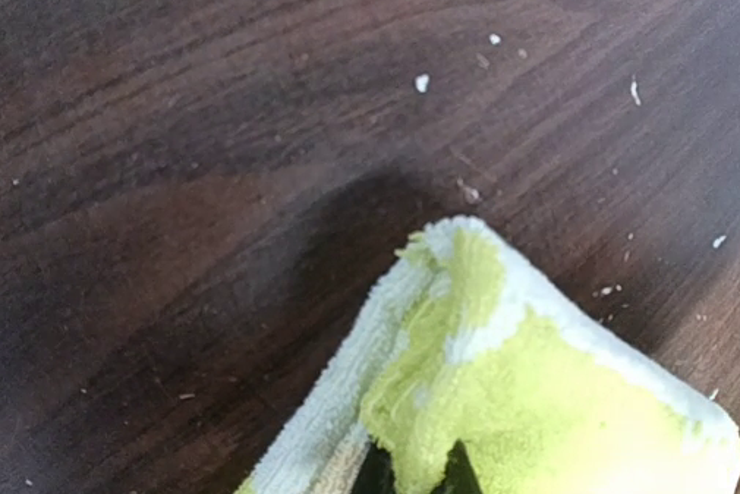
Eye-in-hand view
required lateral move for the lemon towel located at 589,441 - Right
